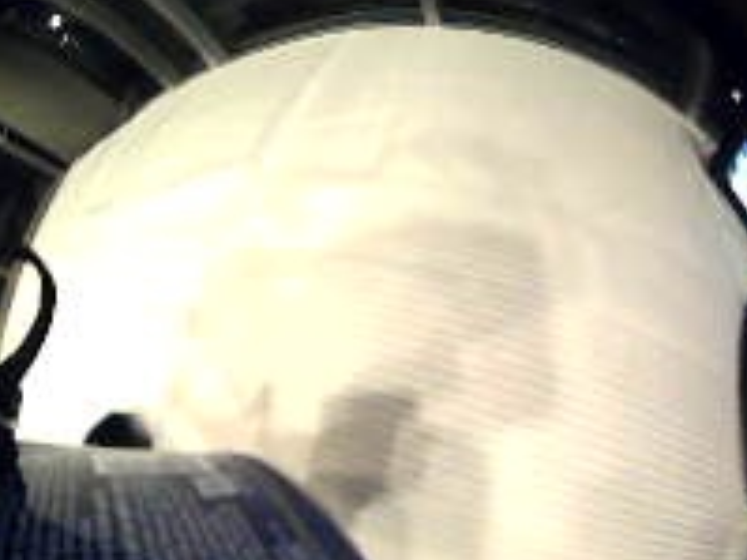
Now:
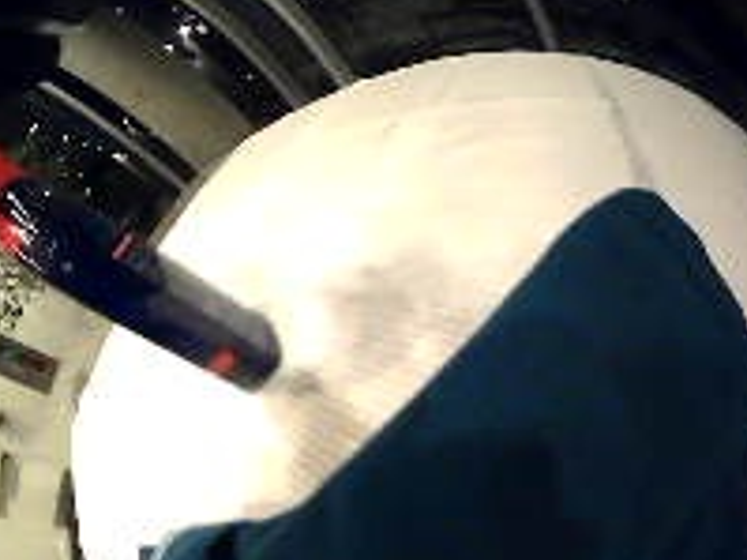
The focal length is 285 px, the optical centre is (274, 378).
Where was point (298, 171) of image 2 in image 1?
[70, 256]
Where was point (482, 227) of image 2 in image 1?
[106, 370]
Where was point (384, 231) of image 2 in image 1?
[81, 358]
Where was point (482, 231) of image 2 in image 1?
[106, 373]
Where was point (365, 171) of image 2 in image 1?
[86, 285]
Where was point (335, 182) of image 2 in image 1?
[76, 290]
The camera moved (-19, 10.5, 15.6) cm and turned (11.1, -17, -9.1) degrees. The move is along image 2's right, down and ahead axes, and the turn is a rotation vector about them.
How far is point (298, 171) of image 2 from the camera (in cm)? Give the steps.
Same point in image 1: (70, 256)
Lens distortion: too large to triangulate
Depth by eye ≈ 28.9 cm
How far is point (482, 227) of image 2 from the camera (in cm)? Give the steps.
Same point in image 1: (106, 370)
Lens distortion: too large to triangulate
Depth by eye ≈ 11.6 cm
